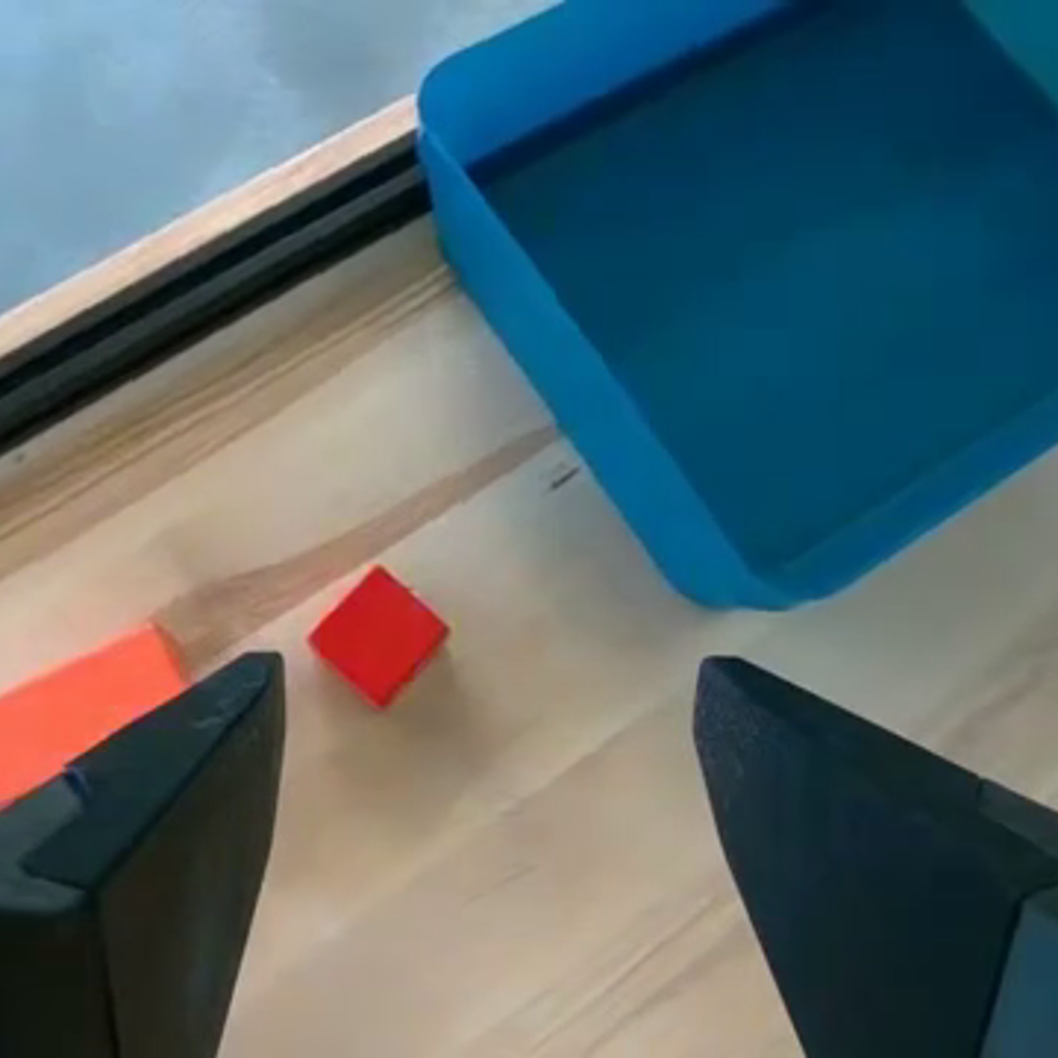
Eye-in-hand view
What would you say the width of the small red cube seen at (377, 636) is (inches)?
1.2 in
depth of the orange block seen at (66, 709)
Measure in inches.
10.2 in
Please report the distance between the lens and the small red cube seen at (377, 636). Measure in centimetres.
26.8 cm
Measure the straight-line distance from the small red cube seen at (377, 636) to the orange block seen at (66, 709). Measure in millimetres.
87 mm
